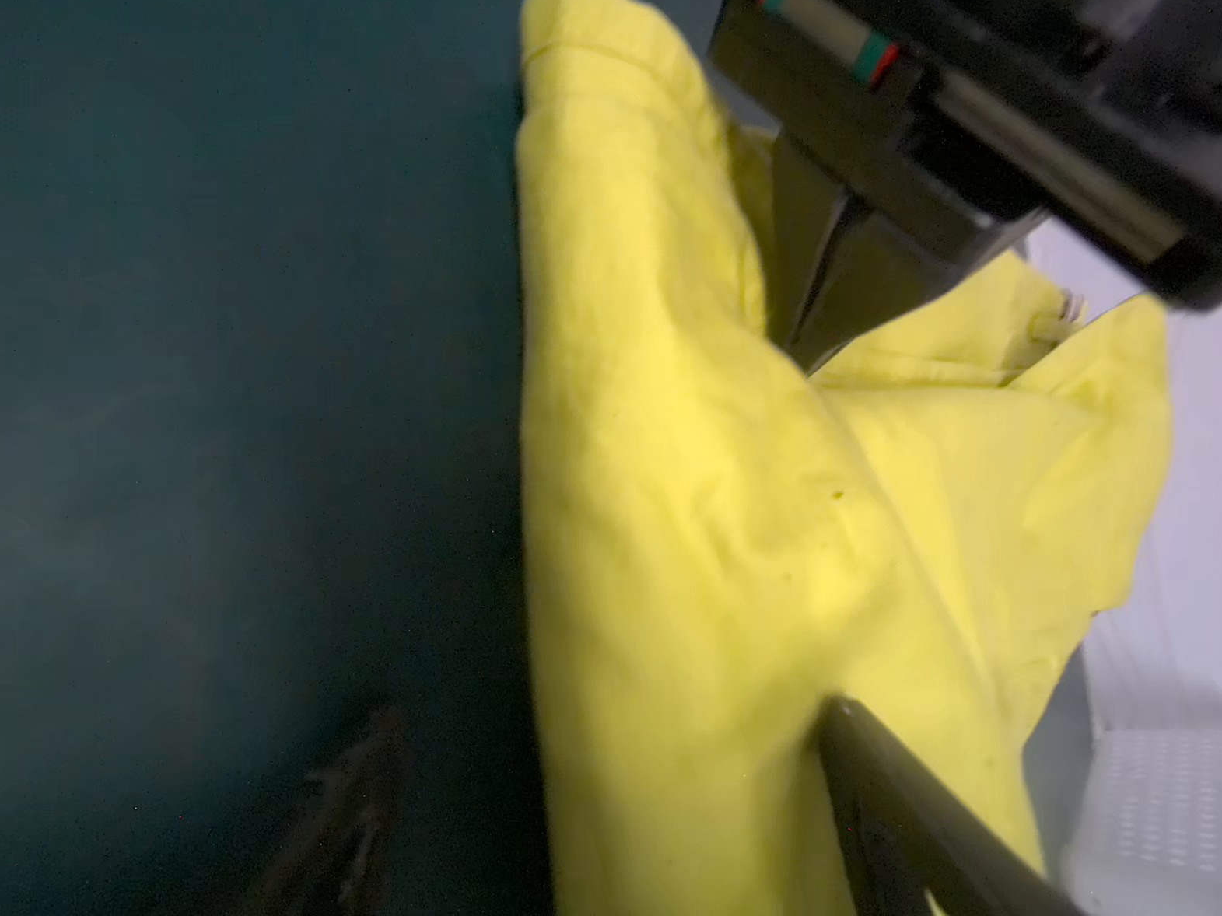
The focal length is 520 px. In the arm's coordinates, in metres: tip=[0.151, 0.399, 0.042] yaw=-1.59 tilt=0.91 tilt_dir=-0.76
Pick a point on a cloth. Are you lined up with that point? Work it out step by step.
Cloth: pixel (873, 529)
Where the gripper would land if it went straight down: (601, 741)
Gap right in the picture ≈ 0.046 m
Gap up in the picture ≈ 0.036 m
Picture right, in the arm's axes = (cos(yaw), sin(yaw)) = (cos(-1.59), sin(-1.59)) = (-0.019, -1.000)
Picture up, in the arm's axes = (-sin(yaw), cos(yaw)) = (1.000, -0.019)
Move = gap right × picture right + gap up × picture up = 0.046 × (-0.019, -1.000) + 0.036 × (1.000, -0.019) = (0.035, -0.047) m
Target = tip + move = (0.151, 0.399) + (0.035, -0.047) = (0.186, 0.352) m
Length of the move = √(0.035² + (-0.047)²) = 0.059 m
Lined up (within 0.02 m)? 0.059 ≥ 0.02, so no
